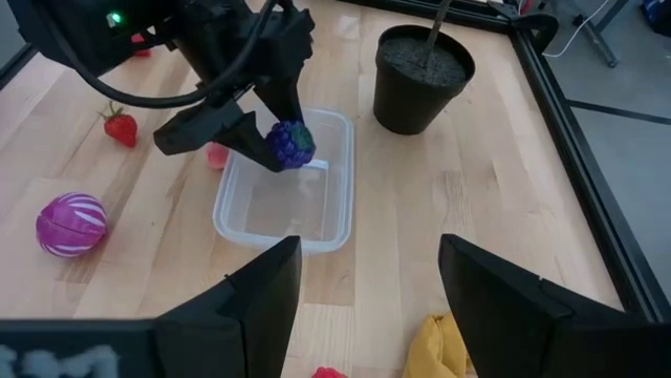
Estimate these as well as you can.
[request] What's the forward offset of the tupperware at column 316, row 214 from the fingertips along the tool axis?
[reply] Roughly 238 millimetres
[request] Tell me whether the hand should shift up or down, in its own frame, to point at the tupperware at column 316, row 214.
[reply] Down
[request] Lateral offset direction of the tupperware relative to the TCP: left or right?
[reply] Left
